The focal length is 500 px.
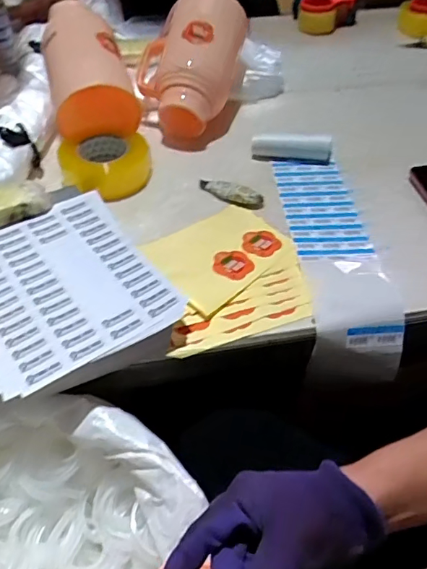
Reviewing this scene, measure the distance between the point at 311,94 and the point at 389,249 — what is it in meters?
0.472

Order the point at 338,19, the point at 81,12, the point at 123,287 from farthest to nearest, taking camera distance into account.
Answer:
the point at 338,19, the point at 81,12, the point at 123,287

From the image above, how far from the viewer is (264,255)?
2.237ft

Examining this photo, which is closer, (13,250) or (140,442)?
(140,442)

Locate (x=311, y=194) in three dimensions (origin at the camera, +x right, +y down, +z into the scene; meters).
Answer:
(0.152, -0.139, 0.783)

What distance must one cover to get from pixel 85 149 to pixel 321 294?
0.449 m

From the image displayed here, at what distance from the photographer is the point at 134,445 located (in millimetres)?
540

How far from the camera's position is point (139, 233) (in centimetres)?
72.8

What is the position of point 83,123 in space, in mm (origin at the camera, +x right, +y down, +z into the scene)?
(-203, -252, 784)

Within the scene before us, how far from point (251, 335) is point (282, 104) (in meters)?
0.604

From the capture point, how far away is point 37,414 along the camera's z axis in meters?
0.551

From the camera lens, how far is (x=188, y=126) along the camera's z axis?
85.5cm

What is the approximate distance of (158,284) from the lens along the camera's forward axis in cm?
59.4

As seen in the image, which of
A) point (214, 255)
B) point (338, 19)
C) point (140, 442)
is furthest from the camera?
point (338, 19)

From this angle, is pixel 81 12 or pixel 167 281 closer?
pixel 167 281

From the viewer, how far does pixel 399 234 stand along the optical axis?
0.714 meters

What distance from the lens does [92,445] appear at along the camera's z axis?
1.802ft

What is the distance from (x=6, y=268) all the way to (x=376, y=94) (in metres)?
0.820

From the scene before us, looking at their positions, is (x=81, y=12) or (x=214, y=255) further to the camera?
(x=81, y=12)

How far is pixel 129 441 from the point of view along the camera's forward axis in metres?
0.541

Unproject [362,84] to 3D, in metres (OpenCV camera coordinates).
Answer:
(0.307, -0.413, 1.045)

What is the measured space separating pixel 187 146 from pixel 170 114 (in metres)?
0.067

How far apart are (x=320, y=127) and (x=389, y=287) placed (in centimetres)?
52.1
